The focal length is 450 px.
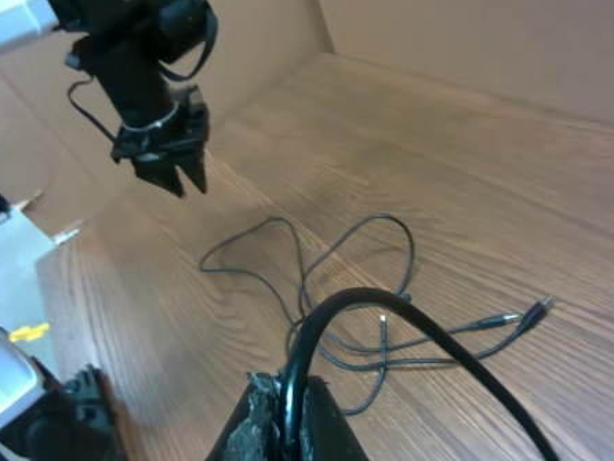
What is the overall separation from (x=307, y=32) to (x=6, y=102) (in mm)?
629

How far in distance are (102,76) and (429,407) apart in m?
0.439

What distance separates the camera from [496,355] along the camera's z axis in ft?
1.492

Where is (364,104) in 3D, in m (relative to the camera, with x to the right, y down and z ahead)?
(0.110, -0.240, 0.853)

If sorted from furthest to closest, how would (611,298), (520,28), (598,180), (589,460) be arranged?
(520,28) → (598,180) → (611,298) → (589,460)

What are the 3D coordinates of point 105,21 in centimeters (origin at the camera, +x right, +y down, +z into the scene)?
(-16.3, -16.9, 35.7)

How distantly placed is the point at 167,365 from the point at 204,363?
0.060m

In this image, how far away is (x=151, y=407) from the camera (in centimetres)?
56.4

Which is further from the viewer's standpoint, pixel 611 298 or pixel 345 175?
pixel 345 175

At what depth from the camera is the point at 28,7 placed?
1.068 ft

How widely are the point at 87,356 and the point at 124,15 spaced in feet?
1.668

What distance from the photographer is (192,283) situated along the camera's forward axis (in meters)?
0.693

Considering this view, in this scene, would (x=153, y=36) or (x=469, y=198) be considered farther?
(x=469, y=198)

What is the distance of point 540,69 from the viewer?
638 mm

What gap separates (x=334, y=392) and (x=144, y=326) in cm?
32.9

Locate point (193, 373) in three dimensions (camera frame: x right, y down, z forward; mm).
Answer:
(-146, 184, 575)

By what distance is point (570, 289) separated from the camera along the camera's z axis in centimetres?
47.4

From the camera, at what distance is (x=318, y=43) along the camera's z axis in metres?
1.055

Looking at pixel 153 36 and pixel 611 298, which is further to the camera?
pixel 611 298

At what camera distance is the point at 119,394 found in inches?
23.48

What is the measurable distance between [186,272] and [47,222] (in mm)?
391

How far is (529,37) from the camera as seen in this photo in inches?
24.44

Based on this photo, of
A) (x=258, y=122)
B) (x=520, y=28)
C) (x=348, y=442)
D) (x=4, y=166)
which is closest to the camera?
(x=348, y=442)
